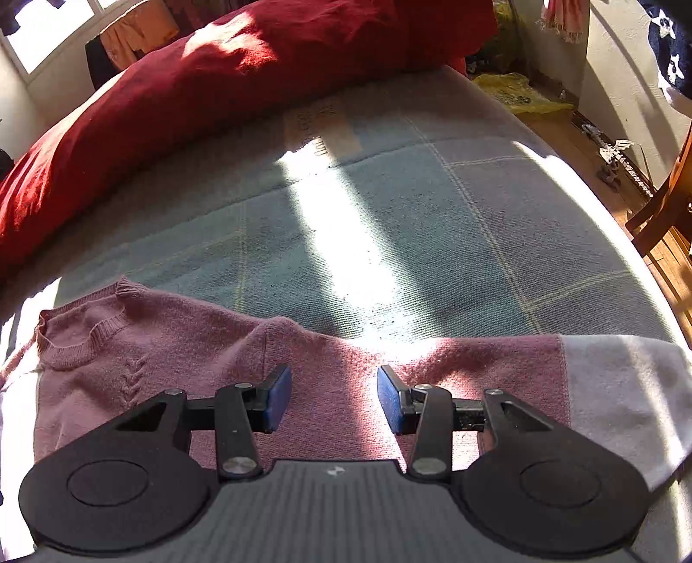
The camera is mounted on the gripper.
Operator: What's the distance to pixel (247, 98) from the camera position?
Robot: 34.1 centimeters
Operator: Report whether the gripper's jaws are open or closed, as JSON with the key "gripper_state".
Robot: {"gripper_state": "open"}
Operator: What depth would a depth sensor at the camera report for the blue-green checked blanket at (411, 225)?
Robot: 23.1 centimeters
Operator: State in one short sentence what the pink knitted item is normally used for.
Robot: It is worn on the upper body to keep warm.
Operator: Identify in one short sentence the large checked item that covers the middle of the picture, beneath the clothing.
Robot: It is a blue-green checked blanket.
